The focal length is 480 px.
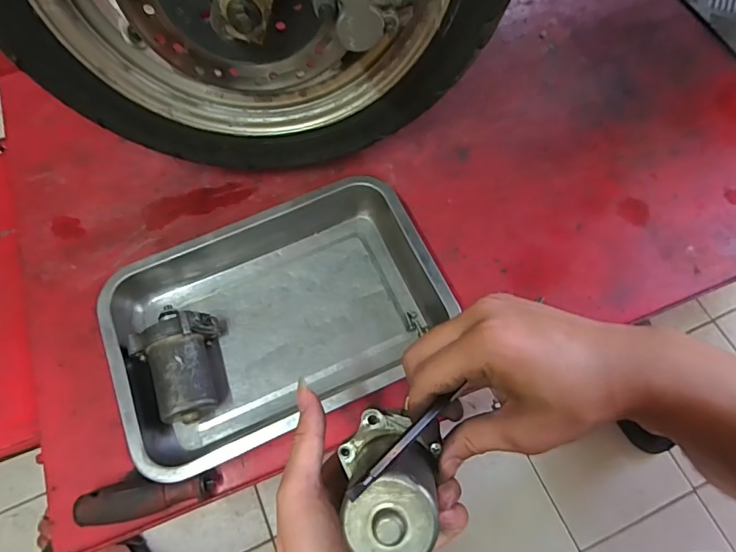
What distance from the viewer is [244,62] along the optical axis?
0.40 meters

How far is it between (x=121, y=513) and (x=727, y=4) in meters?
0.91

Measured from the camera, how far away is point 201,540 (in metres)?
0.70

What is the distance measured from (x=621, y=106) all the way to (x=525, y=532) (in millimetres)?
593

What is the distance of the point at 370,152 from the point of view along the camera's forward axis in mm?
567

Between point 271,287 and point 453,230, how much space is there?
207 millimetres

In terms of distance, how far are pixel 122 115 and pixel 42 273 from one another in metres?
0.20

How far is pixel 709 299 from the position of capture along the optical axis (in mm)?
811

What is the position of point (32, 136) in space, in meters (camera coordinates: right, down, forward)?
(-0.413, -0.172, 0.583)

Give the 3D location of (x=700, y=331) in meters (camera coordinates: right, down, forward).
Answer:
(0.550, 0.092, 0.807)

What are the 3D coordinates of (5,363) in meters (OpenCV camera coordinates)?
(-0.362, 0.088, 0.473)

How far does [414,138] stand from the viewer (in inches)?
22.56

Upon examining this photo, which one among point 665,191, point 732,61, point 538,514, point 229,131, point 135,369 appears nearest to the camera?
point 135,369

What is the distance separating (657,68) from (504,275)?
1.123 ft

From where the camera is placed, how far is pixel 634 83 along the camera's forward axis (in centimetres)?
58.9

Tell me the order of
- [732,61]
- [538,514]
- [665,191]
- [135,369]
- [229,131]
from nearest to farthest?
1. [135,369]
2. [229,131]
3. [665,191]
4. [732,61]
5. [538,514]

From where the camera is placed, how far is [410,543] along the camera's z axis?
23.7 cm

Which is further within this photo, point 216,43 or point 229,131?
point 229,131

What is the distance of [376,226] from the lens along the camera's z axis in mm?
517

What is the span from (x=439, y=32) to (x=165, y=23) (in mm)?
225

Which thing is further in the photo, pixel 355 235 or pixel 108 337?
pixel 355 235

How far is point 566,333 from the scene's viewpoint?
26.2 cm

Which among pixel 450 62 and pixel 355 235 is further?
pixel 355 235
